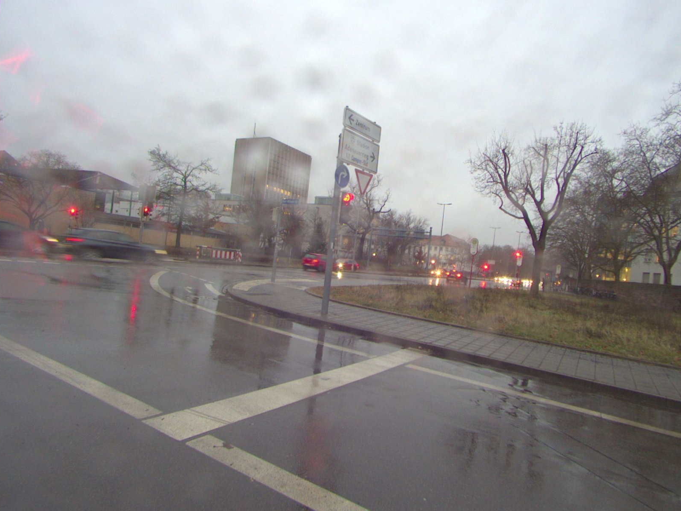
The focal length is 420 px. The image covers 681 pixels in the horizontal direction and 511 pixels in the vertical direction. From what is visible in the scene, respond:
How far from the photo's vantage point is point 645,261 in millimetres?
63833

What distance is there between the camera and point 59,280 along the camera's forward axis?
11721 millimetres

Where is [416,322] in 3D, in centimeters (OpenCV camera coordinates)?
(202, 174, 1120)

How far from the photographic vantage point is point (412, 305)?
13.7 metres

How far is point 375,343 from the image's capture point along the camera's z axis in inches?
343

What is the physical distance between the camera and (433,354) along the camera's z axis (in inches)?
331

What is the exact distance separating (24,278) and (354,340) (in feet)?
30.2

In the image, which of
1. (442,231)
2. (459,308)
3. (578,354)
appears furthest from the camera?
(442,231)

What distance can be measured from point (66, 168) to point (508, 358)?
43028 millimetres

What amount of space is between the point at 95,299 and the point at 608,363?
36.8ft

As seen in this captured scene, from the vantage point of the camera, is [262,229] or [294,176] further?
[262,229]

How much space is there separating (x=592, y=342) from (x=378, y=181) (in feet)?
22.1

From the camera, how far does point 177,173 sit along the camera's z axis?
184 feet

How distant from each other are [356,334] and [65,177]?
40.2m

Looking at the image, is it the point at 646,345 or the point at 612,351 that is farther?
the point at 646,345

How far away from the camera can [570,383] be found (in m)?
7.22

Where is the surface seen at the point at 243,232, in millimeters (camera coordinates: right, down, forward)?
(-17950, -4135, 77910)

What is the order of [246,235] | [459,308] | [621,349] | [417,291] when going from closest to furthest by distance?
1. [621,349]
2. [459,308]
3. [417,291]
4. [246,235]

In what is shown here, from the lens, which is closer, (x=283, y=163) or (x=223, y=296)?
(x=283, y=163)

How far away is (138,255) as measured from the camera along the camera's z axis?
20.0m

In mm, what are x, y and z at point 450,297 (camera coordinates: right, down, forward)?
(4198, 1551, 15910)

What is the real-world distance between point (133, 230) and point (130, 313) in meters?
56.7

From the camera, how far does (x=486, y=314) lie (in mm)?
12652
